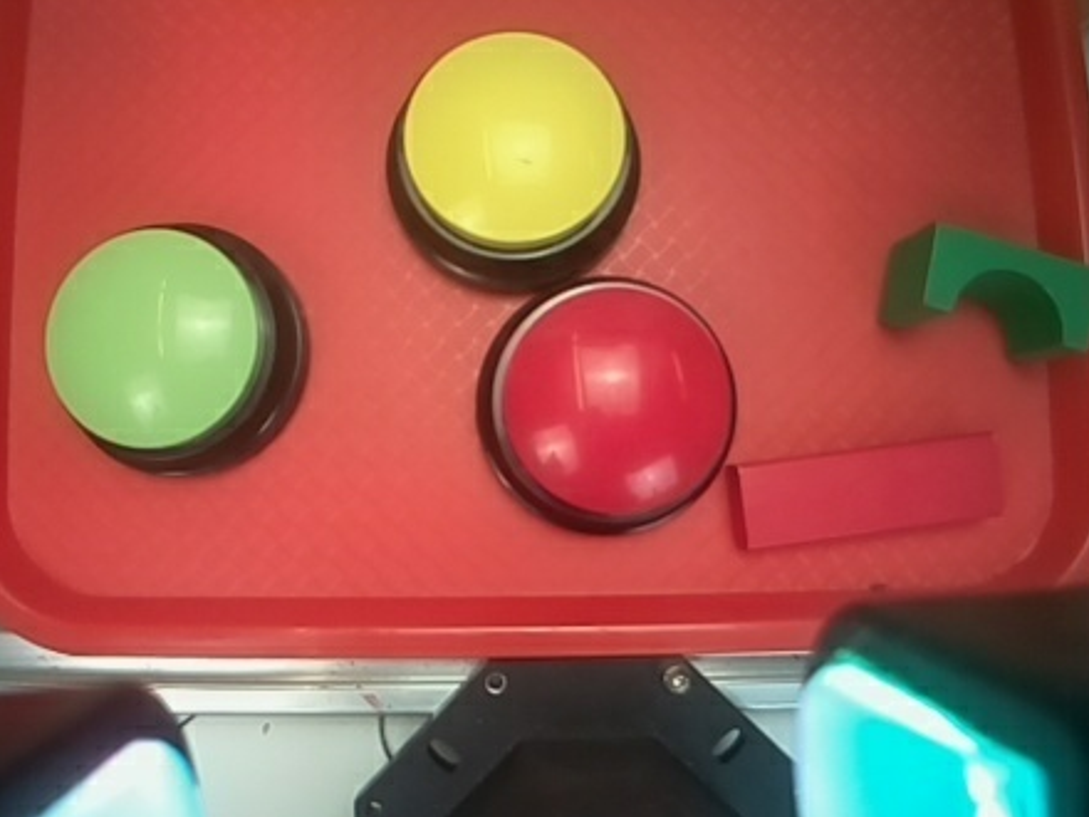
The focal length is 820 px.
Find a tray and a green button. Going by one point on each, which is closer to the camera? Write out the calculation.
Tray: at (830, 25), depth ≈ 29.2 cm
Green button: at (152, 328), depth ≈ 24.6 cm
Depths: 24.6 < 29.2
Closer to the camera: green button
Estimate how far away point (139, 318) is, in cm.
24.7
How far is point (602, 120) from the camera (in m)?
0.251
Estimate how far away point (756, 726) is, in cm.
26.0
